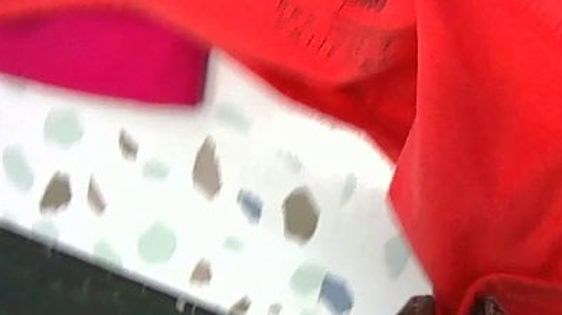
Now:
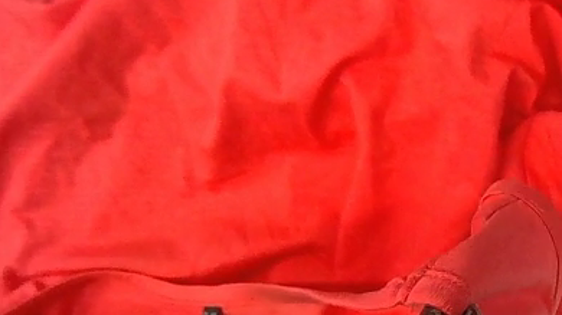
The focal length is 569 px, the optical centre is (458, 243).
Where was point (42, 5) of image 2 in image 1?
out of view
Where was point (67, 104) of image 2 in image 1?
out of view
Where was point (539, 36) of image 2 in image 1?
out of view
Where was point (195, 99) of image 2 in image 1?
out of view
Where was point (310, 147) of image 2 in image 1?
out of view
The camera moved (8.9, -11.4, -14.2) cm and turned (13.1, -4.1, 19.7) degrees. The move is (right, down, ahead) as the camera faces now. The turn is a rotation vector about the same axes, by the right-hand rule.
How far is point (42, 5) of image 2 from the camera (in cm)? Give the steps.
In image 1: out of view, so can't triangulate
Depth by eye ≈ 26.9 cm
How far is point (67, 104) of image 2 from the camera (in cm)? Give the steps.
In image 1: out of view, so can't triangulate
Depth by eye ≈ 28.0 cm
